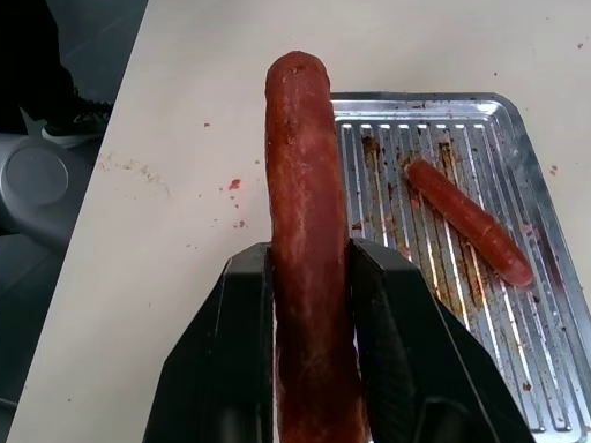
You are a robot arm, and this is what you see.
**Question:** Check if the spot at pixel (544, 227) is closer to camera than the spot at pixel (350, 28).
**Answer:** yes

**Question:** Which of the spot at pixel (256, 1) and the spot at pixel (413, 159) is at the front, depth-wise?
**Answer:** the spot at pixel (413, 159)

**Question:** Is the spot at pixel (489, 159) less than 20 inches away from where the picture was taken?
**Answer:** yes

